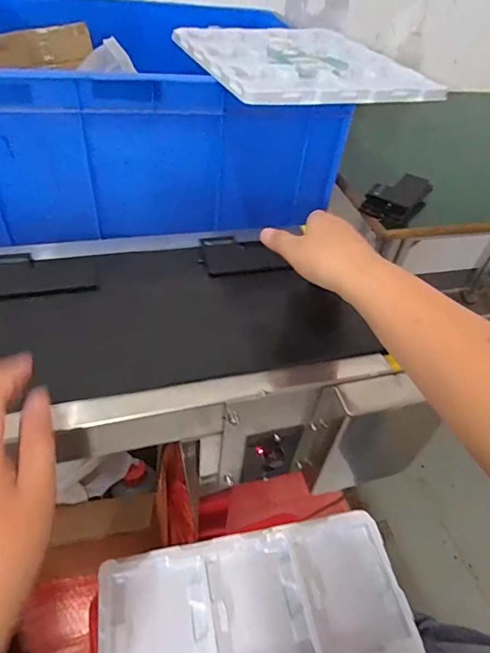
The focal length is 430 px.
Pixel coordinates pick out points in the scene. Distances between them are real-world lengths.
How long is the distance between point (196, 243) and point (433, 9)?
1.000 meters

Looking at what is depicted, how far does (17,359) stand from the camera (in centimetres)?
27.8

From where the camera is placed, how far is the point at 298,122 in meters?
0.601

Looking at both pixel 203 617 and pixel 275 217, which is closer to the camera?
pixel 203 617

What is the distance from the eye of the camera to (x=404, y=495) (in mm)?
1121

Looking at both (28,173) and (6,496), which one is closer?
(6,496)

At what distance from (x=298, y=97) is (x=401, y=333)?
32.3 centimetres

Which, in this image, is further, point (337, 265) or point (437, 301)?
point (337, 265)

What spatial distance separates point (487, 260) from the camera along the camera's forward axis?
162.9 centimetres

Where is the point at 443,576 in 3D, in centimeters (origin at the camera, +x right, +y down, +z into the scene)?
(46.3, 58.1, 100.3)

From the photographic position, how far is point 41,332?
41.1 cm

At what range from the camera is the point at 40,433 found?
26.2 cm

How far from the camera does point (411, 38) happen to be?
3.155 feet

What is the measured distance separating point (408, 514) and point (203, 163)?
0.984 meters

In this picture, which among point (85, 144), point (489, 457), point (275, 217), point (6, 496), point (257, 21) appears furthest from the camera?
point (257, 21)

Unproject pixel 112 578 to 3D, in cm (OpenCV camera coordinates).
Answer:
(-14.0, 26.7, 45.7)

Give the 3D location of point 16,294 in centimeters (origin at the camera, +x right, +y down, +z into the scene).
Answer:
(-22.4, -3.1, 42.3)

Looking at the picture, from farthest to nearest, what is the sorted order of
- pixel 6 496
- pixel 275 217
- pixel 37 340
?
pixel 275 217, pixel 37 340, pixel 6 496

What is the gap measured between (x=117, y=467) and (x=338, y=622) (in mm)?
487

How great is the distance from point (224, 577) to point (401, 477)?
31.85 inches

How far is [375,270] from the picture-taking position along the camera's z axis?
319 millimetres

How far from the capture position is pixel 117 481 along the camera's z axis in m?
0.803

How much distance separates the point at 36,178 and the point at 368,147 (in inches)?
47.48
